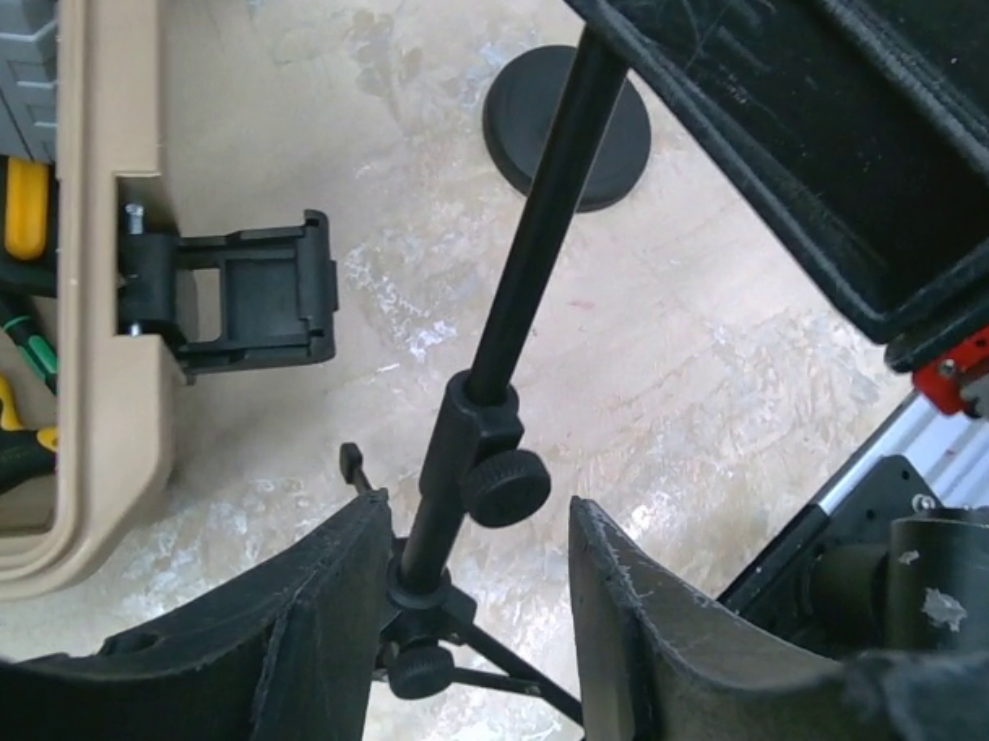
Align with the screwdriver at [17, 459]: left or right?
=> Left, judging by the image.
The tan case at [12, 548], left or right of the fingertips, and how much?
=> 12.8 cm to the left or so.
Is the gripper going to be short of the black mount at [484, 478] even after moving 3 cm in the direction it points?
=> no
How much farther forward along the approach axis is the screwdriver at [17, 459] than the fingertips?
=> Approx. 10.9 cm.
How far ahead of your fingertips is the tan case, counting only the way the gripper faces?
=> 1.3 cm or so.
